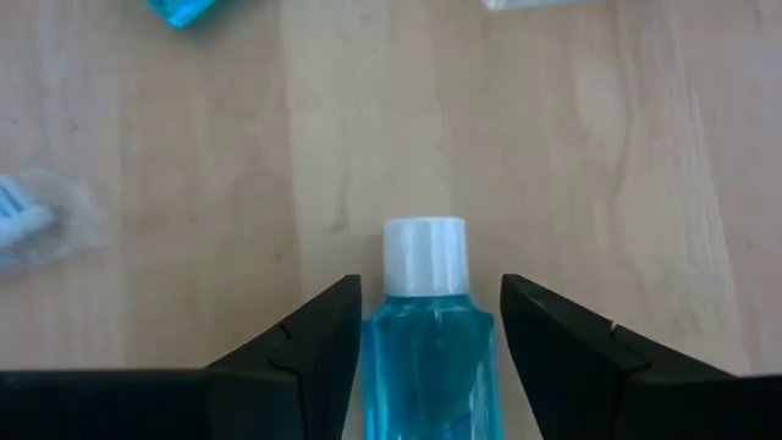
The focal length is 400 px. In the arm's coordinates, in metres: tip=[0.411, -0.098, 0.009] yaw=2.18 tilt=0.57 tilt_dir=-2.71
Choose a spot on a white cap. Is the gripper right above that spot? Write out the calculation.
White cap: pixel (425, 258)
Spot straight below the gripper: (431, 289)
Error right in the picture ≈ -0.005 m
Error up in the picture ≈ 0.006 m
Picture right, in the arm's axes = (cos(yaw), sin(yaw)) = (cos(2.18), sin(2.18)) = (-0.572, 0.820)
Picture up, in the arm's axes = (-sin(yaw), cos(yaw)) = (-0.820, -0.572)
Move = error right · picture right + error up · picture up = -0.005 · (-0.572, 0.820) + 0.006 · (-0.820, -0.572) = (-0.002, -0.008) m
Target = tip + move = (0.411, -0.098) + (-0.002, -0.008) = (0.409, -0.106) m
Length of the move = √((-0.002)² + (-0.008)²) = 0.008 m
Lined up (within 0.02 m)? 0.008 < 0.02, so yes
